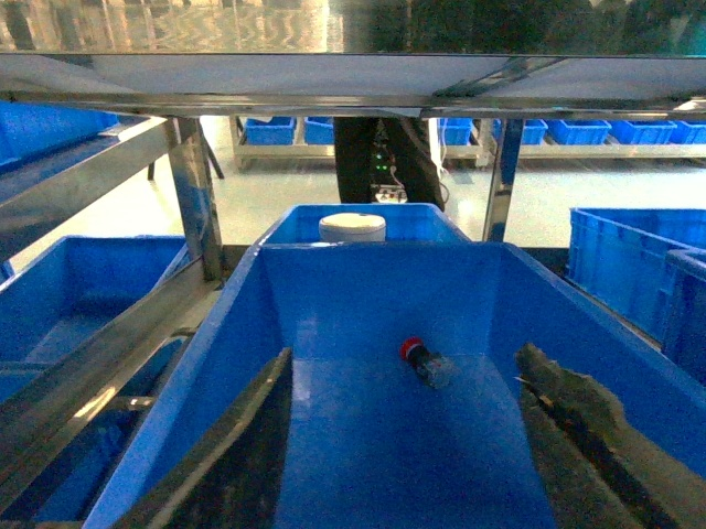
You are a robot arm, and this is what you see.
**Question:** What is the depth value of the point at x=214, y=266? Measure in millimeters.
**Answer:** Somewhere near 1005 mm.

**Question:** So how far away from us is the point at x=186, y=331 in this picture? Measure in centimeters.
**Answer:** About 81.7 cm from the camera.

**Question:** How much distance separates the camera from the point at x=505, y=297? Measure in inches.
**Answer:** Approximately 22.9 in.

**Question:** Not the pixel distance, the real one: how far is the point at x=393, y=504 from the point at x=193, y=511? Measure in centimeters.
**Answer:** I'd say 39.8 cm.

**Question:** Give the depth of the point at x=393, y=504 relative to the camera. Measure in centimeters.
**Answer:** Close to 41.1 cm.

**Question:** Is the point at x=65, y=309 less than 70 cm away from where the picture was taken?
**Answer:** No

